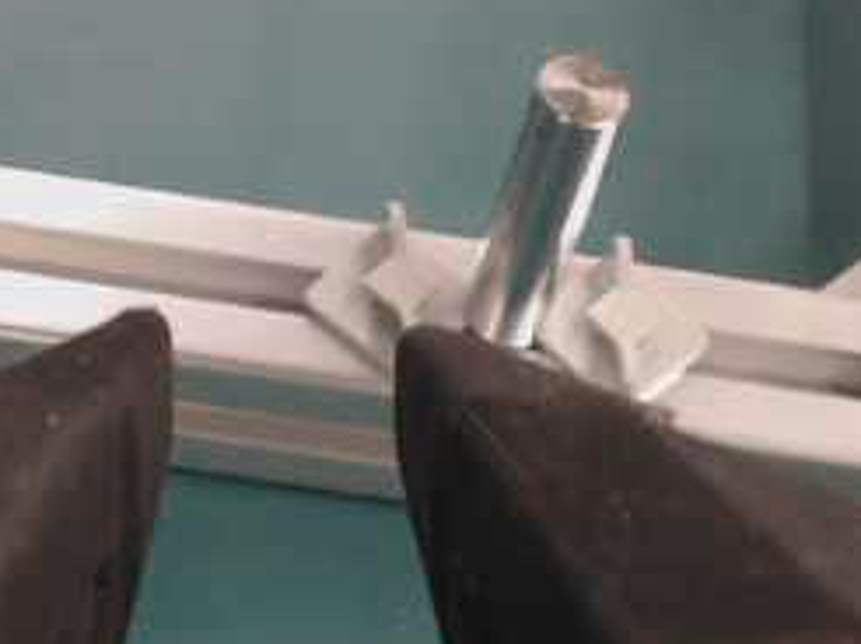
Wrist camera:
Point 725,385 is 0.021 m above the table.
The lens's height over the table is 0.292 m.
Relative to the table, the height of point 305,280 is 0.022 m.
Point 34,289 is 0.020 m above the table.
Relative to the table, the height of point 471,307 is 0.029 m.
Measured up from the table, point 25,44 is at 0.000 m.
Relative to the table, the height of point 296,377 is 0.023 m.
